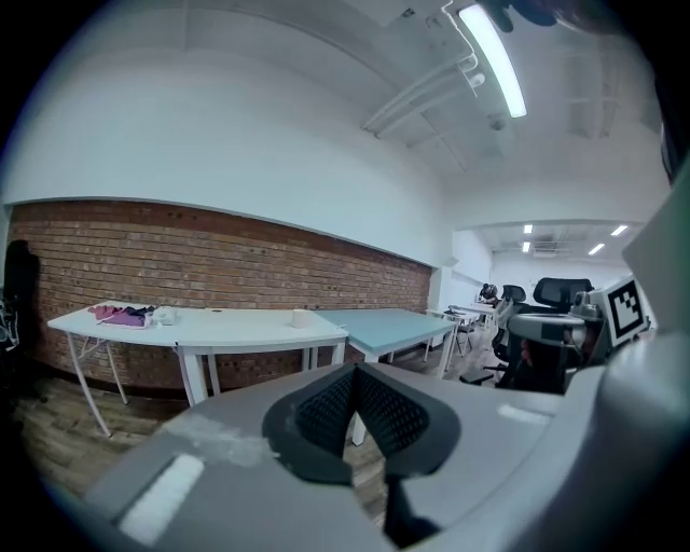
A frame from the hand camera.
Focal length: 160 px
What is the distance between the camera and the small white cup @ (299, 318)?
0.82 m
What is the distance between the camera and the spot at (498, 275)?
4.59 m
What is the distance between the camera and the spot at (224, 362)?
0.95 m
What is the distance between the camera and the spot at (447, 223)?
2.23 m
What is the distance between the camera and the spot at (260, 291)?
1.09 m
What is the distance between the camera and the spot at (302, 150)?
1.04 m
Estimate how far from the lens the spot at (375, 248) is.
1.60 m
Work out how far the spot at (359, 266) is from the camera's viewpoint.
1.59 m
